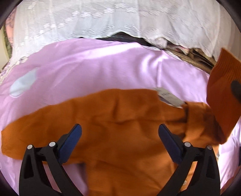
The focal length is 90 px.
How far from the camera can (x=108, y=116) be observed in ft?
0.498

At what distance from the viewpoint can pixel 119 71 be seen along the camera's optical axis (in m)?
0.249

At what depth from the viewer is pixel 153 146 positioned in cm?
11.8

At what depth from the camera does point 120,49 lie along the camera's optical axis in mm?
302

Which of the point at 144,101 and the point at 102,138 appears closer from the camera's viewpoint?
the point at 102,138

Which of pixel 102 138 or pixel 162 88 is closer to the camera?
pixel 102 138

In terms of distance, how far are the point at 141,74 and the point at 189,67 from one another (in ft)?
0.768

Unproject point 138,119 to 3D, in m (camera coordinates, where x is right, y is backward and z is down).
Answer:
(0.031, -0.151, 0.034)

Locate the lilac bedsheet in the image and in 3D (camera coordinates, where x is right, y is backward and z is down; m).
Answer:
(90, 67), at (-0.083, -0.241, -0.087)

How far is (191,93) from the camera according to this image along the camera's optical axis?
0.224m

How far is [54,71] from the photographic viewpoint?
0.208 m

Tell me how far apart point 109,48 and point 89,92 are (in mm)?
185

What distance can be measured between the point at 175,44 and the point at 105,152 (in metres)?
0.522

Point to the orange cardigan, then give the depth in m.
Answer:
[120,135], 0.129 m

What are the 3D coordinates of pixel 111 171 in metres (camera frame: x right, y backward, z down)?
(-0.010, -0.095, 0.097)

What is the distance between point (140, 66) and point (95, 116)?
201 millimetres

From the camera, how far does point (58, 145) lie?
6.2 centimetres

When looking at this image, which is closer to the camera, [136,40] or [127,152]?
[127,152]

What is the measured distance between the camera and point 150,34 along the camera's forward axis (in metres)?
0.357
